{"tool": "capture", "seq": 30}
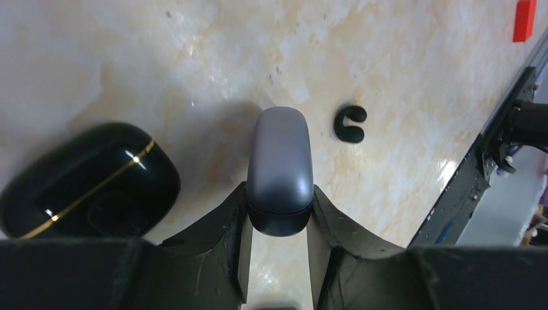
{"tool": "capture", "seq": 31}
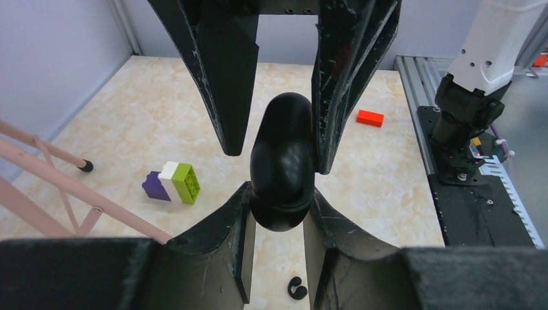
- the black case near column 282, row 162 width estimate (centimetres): 2.6
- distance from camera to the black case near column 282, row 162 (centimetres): 10.3
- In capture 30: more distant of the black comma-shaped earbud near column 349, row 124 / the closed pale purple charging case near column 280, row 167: black comma-shaped earbud
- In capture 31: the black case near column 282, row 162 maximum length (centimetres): 6.2
